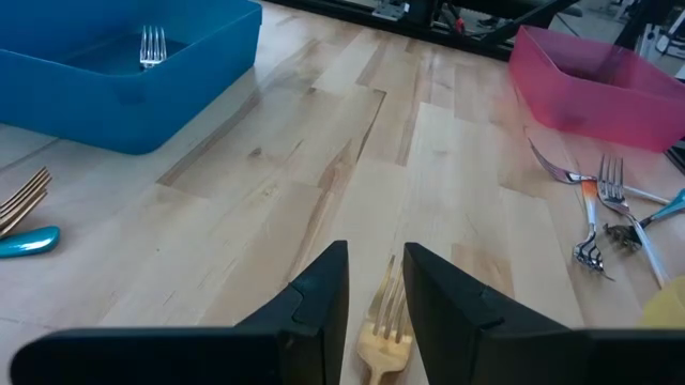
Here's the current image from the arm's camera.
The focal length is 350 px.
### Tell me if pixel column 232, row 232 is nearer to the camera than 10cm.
No

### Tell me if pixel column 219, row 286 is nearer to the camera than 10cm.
No

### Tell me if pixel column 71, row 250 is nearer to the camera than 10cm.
No

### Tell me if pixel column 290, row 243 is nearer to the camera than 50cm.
Yes

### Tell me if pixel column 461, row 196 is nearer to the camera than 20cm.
No

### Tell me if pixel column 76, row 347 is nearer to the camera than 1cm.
No

